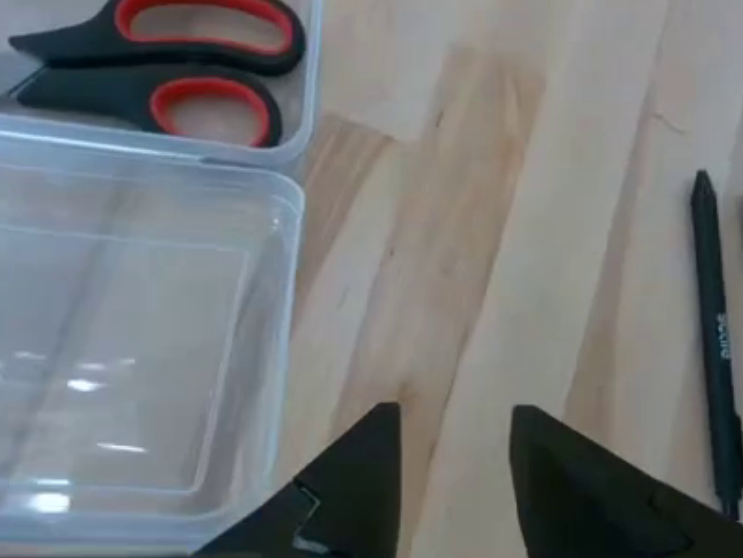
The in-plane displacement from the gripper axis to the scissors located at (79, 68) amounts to 5.0 in left and 2.7 in up.
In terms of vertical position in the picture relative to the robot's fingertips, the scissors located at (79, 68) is further up.
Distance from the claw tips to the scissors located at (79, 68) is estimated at 7.9 in.
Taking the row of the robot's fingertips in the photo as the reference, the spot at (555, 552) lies below it.
